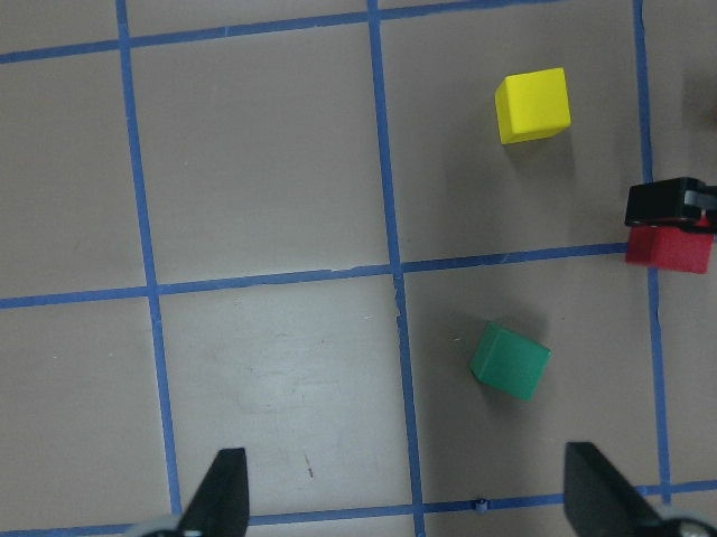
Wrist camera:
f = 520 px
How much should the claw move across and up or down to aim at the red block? 246 mm right, 44 mm up
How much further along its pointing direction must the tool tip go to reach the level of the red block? about 286 mm
